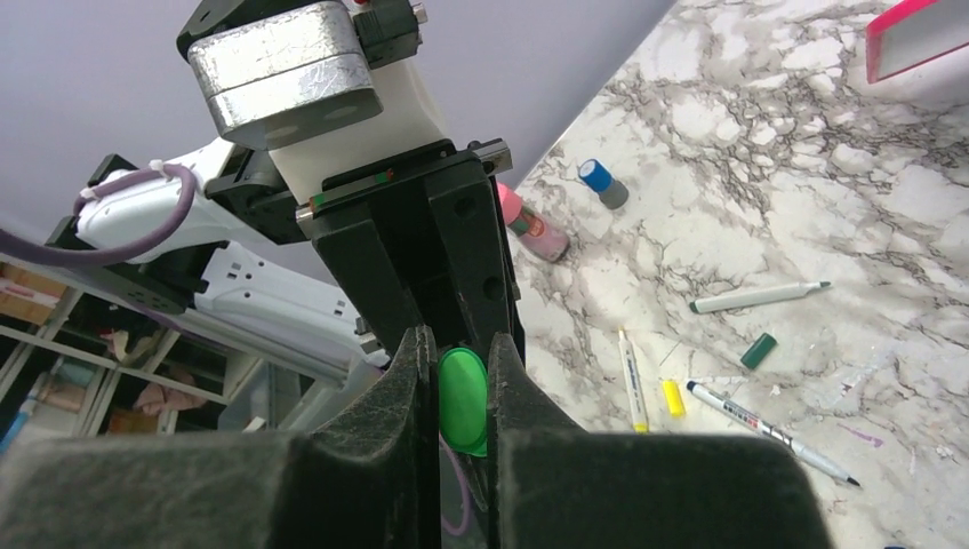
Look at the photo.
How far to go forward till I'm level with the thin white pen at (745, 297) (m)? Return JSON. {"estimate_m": 0.180}
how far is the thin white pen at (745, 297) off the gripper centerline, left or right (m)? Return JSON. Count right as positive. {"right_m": 0.229}
